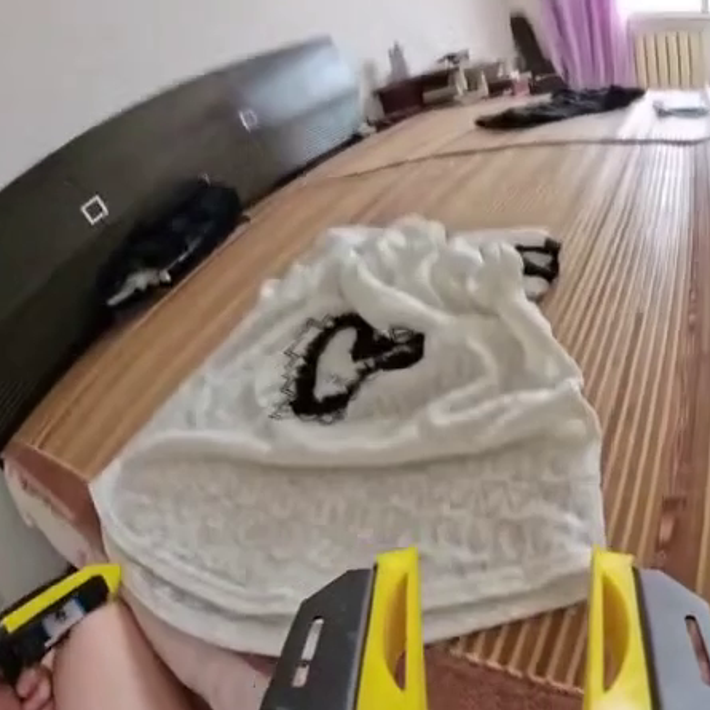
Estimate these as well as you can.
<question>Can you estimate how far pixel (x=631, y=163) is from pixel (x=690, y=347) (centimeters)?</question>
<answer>66.9</answer>
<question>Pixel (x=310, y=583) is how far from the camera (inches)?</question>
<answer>13.7</answer>
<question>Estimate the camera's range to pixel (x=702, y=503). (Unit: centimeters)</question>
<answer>23.7</answer>
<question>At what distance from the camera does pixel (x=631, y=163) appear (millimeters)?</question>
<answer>833</answer>
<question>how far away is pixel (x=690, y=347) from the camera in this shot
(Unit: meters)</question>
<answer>0.363</answer>
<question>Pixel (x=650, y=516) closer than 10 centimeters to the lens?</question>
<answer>no</answer>
